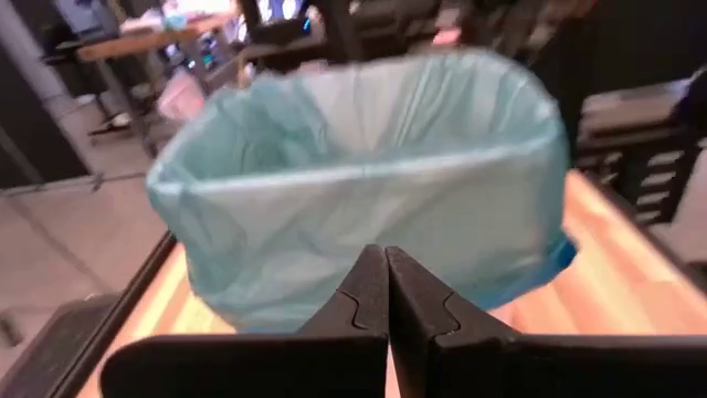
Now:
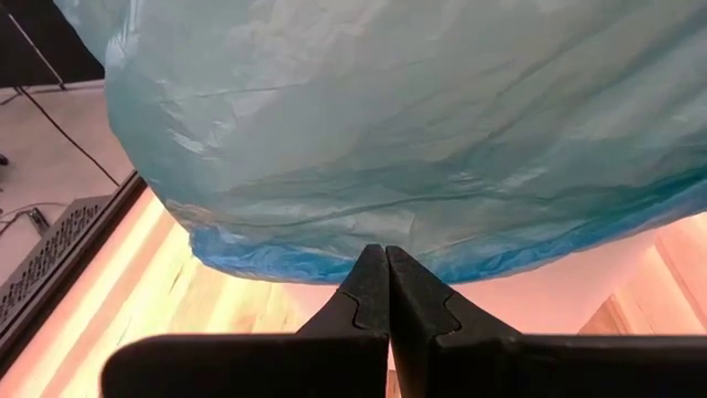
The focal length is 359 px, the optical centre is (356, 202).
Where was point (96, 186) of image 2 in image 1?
[75, 289]
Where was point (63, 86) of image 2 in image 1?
[39, 187]
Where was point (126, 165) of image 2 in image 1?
[104, 262]
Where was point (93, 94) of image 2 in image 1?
[71, 193]
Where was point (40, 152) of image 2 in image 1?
[11, 255]
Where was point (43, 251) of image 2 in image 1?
[27, 361]
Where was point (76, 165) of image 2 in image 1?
[50, 265]
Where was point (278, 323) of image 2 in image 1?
out of view
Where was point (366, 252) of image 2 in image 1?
on the gripper
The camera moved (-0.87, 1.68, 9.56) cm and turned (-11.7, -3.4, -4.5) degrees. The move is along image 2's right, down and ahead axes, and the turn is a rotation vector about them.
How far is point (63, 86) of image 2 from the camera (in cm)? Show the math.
Same point in image 1: (39, 187)
Lens distortion: small
Corrected for the turn = (39, 187) rotated by (11.7, 3.4, 4.5) degrees = (70, 90)
Disparity in x = 70 - 63 = 7 px, too small to triangulate
Depth by eye ~ 305.6 cm
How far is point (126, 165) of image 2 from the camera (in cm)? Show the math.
Same point in image 1: (104, 262)
Lens distortion: small
Corrected for the turn = (104, 262) rotated by (11.7, 3.4, 4.5) degrees = (135, 169)
Disparity in x = 135 - 126 = 9 px, too small to triangulate
Depth by eye ~ 206.6 cm
